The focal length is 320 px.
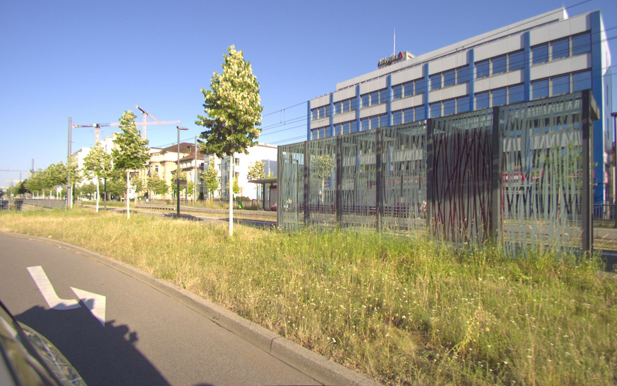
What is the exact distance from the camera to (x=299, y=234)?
8.78 m

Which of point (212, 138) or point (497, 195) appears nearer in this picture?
point (497, 195)

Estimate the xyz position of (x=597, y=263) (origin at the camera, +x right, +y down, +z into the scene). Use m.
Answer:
(4.08, 0.97, 4.44)

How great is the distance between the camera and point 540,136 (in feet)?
16.7

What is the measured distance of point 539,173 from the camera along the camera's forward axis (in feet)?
17.0

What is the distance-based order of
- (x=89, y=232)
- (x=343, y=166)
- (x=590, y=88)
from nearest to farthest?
(x=590, y=88) < (x=343, y=166) < (x=89, y=232)

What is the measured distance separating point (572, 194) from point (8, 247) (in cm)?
1395

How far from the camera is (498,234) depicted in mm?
5422

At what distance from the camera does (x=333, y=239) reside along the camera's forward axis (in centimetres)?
731

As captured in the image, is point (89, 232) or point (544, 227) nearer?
point (544, 227)

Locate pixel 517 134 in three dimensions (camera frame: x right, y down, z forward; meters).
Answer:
(3.58, -0.94, 5.37)

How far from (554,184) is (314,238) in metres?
4.37

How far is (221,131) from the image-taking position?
919cm

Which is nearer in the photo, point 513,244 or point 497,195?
point 513,244

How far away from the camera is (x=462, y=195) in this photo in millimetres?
6159

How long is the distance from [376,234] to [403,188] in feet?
4.15

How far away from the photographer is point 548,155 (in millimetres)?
5098

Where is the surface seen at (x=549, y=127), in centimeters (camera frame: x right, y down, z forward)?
(385, -97, 501)

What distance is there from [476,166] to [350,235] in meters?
2.73

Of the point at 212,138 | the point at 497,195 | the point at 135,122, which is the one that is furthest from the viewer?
the point at 135,122

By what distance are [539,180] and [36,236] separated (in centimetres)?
1506

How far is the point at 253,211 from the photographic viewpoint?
3197 cm

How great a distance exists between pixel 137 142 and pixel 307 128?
3918cm
